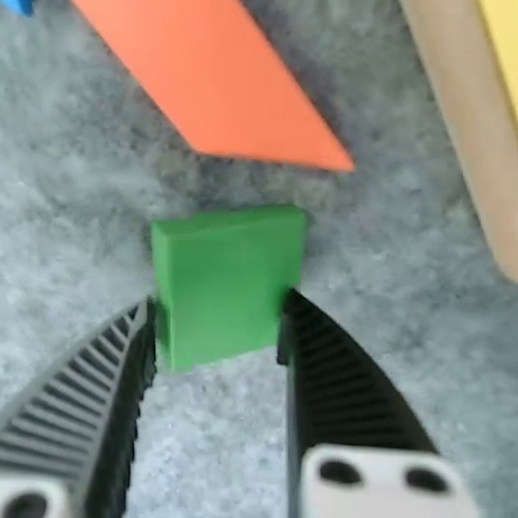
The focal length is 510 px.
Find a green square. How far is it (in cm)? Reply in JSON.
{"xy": [226, 265], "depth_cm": 11.5}
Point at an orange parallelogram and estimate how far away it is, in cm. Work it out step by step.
Position in the image: (184, 34)
Edges: (160, 109), (259, 28)
Size in the image = sqrt((259 - 160)^2 + (109 - 28)^2) = 128 px
True size: about 2.5 cm
Distance from the camera = focal length * true size / size in the image = 510 * 2.5 / 128 = 10.0 cm
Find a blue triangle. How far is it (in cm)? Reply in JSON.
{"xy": [19, 5], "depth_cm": 9.9}
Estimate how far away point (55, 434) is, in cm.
8.3
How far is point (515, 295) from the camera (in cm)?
13.2
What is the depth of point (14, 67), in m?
0.111
